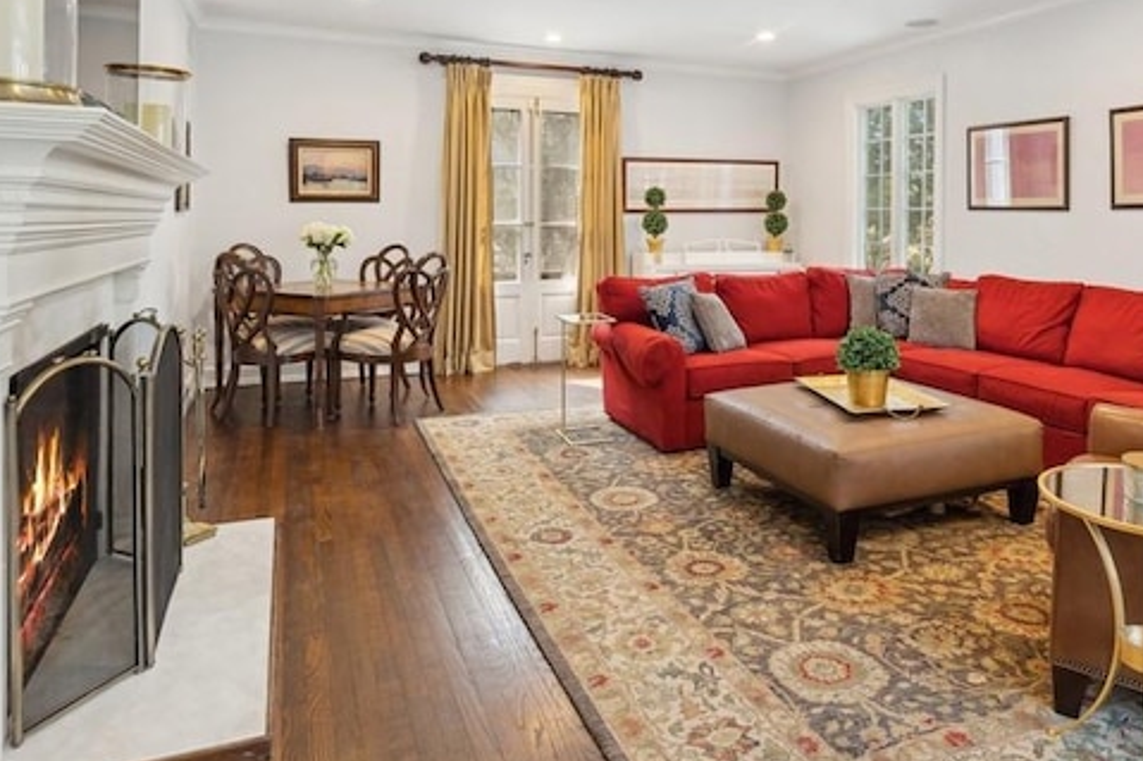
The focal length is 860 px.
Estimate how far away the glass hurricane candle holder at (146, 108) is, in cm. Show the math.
Opposite edges: (176, 67), (177, 151)
True span ≈ 26.4 cm
Span in the image = √((177 - 176)² + (151 - 67)²) = 84 px
Distance from the camera = focal length · true span / span in the image = 860 · 26.4 / 84 = 270.3 cm
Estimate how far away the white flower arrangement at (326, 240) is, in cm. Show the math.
Opposite edges: (300, 234), (350, 244)
True span ≈ 31.7 cm
Span in the image = √((350 - 300)² + (244 - 234)²) = 51 px
Distance from the camera = focal length · true span / span in the image = 860 · 31.7 / 51 = 534.5 cm
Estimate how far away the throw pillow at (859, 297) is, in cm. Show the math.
Opposite edges: (860, 274), (863, 326)
True span ≈ 34.2 cm
Span in the image = √((863 - 860)² + (326 - 274)²) = 52 px
Distance from the camera = focal length · true span / span in the image = 860 · 34.2 / 52 = 565.6 cm
